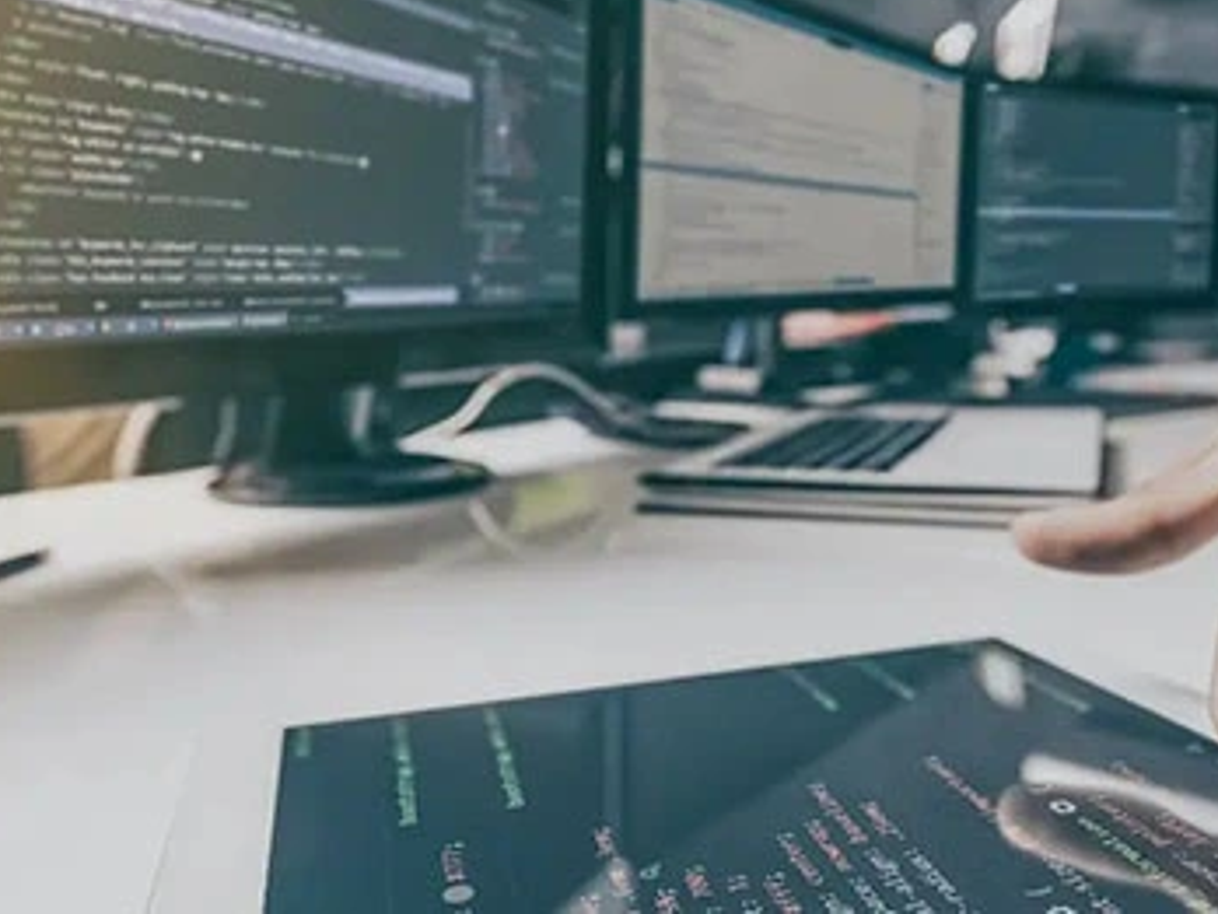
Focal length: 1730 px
[INFO] the computer monitor at [782, 155] width: 0.48 metres.
[INFO] farther item, the cable at [586, 411] vs the monitor stand at [327, 453]: The cable.
[INFO] camera depth of the keyboard at [845, 446]: 1.48 metres.
